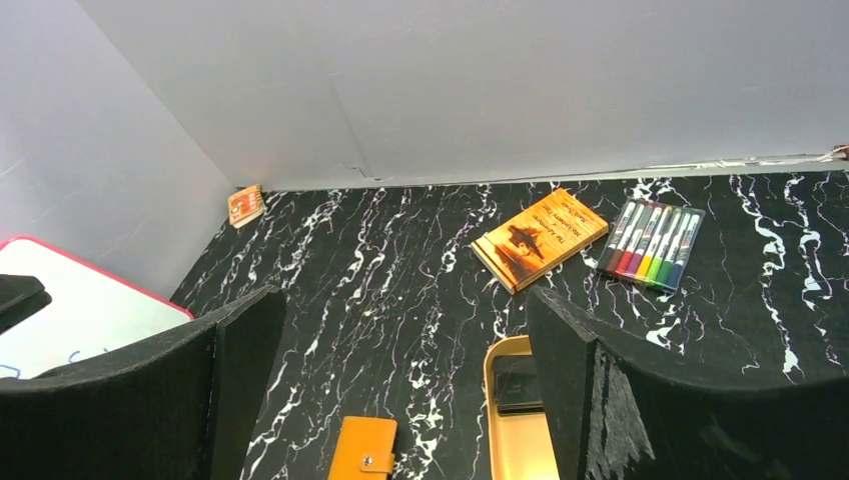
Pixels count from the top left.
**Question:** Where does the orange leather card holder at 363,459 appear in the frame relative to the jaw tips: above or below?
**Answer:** below

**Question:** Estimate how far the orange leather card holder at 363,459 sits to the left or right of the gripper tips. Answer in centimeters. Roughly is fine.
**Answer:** left 6 cm

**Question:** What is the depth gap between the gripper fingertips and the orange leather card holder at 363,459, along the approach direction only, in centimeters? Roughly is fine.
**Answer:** approximately 5 cm

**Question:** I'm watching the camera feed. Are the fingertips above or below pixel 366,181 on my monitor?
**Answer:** below

